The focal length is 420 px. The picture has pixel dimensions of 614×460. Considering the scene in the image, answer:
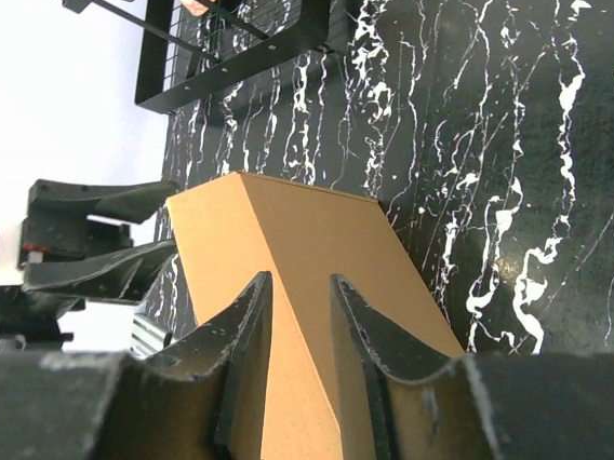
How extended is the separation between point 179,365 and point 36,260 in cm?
33.5

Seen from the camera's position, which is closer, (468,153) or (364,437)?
(364,437)

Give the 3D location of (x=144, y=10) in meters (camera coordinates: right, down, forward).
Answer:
(-0.317, -0.428, 0.809)

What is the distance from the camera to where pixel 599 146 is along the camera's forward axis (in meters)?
0.310

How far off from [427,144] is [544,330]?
0.643 ft

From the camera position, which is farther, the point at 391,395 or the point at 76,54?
the point at 76,54

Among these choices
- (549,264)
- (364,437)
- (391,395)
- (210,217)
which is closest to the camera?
(391,395)

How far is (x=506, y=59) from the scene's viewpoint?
36.4 centimetres

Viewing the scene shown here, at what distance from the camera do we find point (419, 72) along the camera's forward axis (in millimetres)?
427

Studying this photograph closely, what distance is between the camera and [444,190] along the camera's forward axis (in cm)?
39.8

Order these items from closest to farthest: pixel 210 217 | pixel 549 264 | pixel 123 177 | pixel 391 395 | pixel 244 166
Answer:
1. pixel 391 395
2. pixel 210 217
3. pixel 549 264
4. pixel 244 166
5. pixel 123 177

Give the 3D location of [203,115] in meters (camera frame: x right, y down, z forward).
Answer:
(-0.182, -0.203, 0.742)

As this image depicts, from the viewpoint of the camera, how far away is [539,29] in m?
0.345

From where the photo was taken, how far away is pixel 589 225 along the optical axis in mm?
311

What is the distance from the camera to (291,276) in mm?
288

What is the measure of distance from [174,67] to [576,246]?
723 millimetres

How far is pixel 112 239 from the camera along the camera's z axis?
38.8cm

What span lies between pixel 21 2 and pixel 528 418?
89.8 cm

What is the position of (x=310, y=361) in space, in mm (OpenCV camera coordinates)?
(2, 79, 255)

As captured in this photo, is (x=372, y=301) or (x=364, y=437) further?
(x=372, y=301)

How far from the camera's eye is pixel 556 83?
33.4 cm

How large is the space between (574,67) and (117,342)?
883 millimetres

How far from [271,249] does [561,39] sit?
28.5 cm
